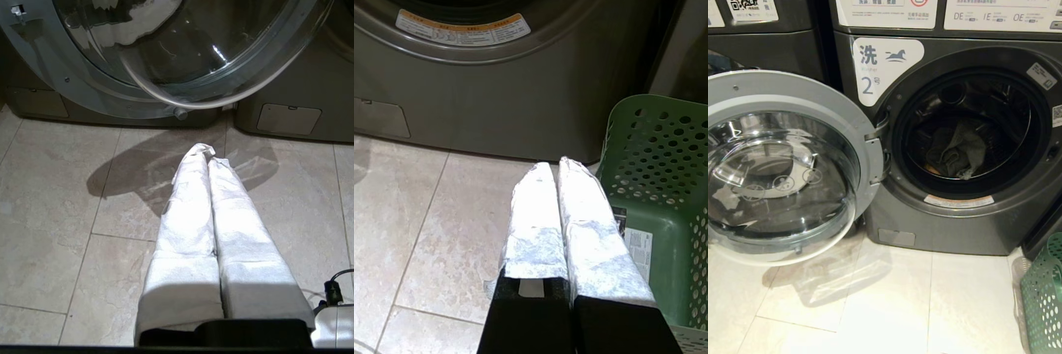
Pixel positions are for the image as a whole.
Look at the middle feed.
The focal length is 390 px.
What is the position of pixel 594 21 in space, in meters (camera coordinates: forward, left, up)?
(0.637, -0.102, 0.249)

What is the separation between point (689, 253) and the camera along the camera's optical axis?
2.794 feet

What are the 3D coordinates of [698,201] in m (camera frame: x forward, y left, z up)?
(0.834, -0.353, -0.052)

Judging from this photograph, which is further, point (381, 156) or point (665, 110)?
point (381, 156)

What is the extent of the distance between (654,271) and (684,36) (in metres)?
0.477

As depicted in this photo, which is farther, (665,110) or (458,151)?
(458,151)

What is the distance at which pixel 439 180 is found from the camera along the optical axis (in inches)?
36.87

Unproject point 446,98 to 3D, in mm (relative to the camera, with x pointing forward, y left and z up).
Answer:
(818, 177, 163)

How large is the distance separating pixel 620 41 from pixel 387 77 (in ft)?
1.508

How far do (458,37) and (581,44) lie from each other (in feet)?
0.732

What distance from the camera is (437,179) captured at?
0.938m

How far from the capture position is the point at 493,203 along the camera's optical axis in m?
0.908

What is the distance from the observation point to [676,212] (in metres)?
0.893

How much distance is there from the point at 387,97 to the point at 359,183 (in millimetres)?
225

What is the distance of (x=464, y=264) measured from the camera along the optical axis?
0.822m

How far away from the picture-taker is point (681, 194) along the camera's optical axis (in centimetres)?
85.5

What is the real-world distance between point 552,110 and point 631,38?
0.216 metres

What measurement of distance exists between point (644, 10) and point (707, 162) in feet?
1.042

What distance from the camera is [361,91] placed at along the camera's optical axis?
84.4 cm

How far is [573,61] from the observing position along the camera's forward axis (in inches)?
27.80
